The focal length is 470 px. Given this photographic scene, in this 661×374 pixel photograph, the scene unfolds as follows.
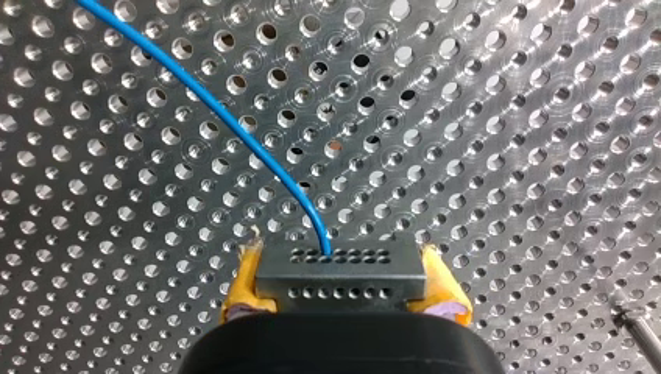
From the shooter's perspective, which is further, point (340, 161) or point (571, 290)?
point (571, 290)

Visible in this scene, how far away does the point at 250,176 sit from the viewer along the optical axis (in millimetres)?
250

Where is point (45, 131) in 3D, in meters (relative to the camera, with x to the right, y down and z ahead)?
(-0.146, -0.035, 0.240)

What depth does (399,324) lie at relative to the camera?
0.08 m

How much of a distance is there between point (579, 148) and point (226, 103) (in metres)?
0.18

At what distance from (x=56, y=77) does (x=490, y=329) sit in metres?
0.28

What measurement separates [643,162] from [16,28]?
0.31 metres

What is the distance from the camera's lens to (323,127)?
23.4 centimetres

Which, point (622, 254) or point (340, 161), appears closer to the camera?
point (340, 161)

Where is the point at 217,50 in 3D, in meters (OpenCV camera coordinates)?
(-0.053, -0.069, 0.217)

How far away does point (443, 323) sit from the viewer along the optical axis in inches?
3.23

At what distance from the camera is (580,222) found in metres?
0.26

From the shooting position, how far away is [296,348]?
3.01 inches

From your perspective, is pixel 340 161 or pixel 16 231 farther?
pixel 16 231

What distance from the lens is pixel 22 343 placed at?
31.7 centimetres

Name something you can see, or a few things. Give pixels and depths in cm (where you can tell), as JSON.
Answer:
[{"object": "connector", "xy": [340, 270], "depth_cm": 11.1}, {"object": "blue cable", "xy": [215, 105]}]

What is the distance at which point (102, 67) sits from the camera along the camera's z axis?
225 mm

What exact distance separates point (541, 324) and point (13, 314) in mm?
338
